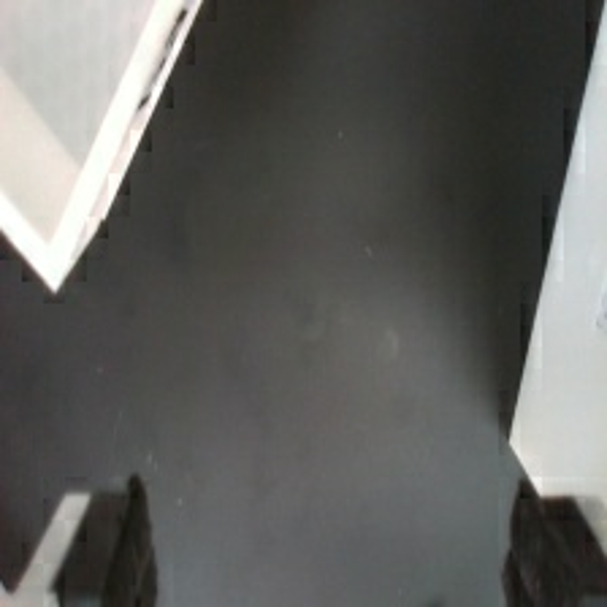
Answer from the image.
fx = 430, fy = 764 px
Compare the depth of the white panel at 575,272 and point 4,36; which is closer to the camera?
point 4,36
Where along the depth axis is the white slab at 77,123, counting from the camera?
about 14.5 cm
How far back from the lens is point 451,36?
about 15.5 cm
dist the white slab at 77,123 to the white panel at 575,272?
about 19.3 cm
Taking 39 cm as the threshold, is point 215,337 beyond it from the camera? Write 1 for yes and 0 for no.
0
